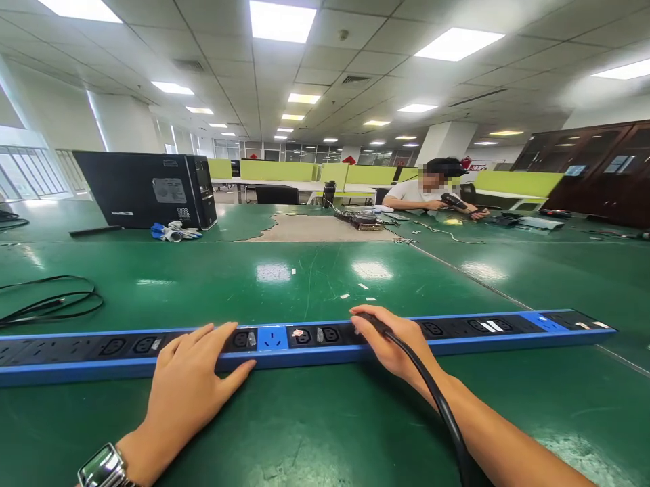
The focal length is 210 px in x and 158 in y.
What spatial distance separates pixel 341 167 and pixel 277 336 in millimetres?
3068

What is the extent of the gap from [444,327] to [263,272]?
0.396 m

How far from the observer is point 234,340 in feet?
0.907

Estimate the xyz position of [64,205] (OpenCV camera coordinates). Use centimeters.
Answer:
(-572.6, -113.6, 381.7)

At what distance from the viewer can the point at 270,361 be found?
10.76 inches

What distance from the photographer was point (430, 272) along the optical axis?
2.267ft

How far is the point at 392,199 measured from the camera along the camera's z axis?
65.51 inches

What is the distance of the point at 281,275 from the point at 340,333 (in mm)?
264

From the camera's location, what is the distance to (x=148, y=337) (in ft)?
0.841

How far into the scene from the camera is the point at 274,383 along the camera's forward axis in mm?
269

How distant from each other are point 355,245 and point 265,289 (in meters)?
0.468

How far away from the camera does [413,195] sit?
1817 mm

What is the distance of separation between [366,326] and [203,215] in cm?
81.7

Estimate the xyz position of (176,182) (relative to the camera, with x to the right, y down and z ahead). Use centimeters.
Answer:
(-55.8, -30.5, 72.6)

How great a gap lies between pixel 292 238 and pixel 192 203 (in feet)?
1.434

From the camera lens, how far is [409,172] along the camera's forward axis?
15.920ft

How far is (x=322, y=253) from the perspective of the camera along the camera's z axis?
72.0cm

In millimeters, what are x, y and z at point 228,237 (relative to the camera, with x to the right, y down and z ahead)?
(-388, -32, 806)
